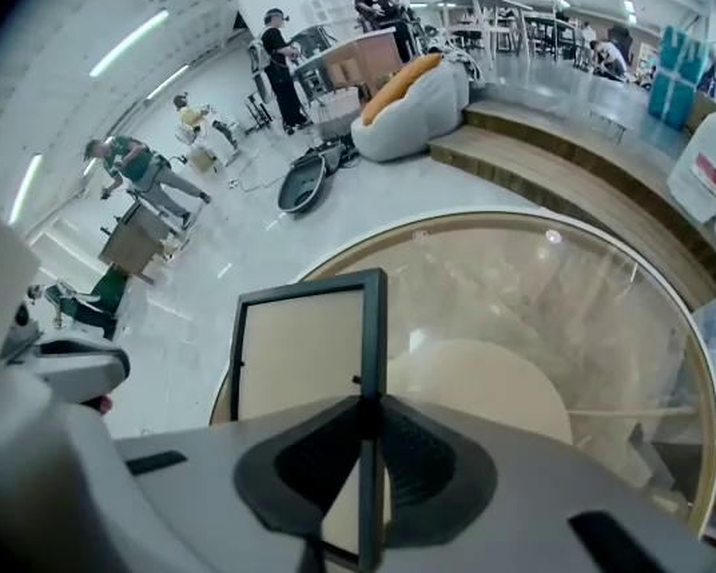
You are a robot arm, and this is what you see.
How far is point (339, 202) from me, looking through this camera? Reply in plain English.
Answer:
About 107.3 centimeters.
Which is at less depth: point (197, 275) or point (317, 242)? Reply in plain English.
Answer:
Point (317, 242) is closer to the camera.
Camera distance of point (246, 167)? Reply in plain English.
Answer:
Roughly 240.6 centimeters from the viewpoint.
